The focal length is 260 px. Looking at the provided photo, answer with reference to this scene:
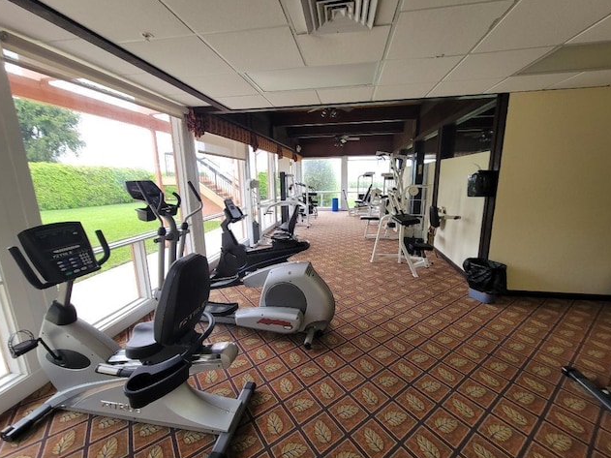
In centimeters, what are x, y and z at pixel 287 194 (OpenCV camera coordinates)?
(-53, -102, 765)

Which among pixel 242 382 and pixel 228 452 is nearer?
pixel 228 452

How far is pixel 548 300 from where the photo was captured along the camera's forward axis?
3044 millimetres

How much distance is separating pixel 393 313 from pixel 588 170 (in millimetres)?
2578

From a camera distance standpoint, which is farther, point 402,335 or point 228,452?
point 402,335

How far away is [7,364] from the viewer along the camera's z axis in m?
1.79

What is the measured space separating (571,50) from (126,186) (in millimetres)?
3729

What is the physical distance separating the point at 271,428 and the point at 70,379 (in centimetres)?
125

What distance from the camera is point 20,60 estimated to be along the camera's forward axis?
1743 millimetres

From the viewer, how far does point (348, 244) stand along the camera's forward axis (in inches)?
220

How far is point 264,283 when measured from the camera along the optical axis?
8.08ft

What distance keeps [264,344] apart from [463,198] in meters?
3.43

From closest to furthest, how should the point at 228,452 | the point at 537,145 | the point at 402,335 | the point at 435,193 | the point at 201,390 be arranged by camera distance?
the point at 228,452
the point at 201,390
the point at 402,335
the point at 537,145
the point at 435,193

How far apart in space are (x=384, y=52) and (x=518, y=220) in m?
2.50

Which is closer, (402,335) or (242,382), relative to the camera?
(242,382)

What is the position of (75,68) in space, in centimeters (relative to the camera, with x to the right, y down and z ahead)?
(-179, -125, 204)

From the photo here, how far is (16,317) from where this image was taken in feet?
5.73

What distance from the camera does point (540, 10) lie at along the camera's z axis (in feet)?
4.87

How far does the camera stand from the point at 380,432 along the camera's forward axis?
4.88ft

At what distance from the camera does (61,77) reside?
202 centimetres

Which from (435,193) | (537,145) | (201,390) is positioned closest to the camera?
(201,390)

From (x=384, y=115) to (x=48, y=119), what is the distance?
17.6 feet

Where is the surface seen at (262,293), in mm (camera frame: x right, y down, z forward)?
(-393, 600, 2420)
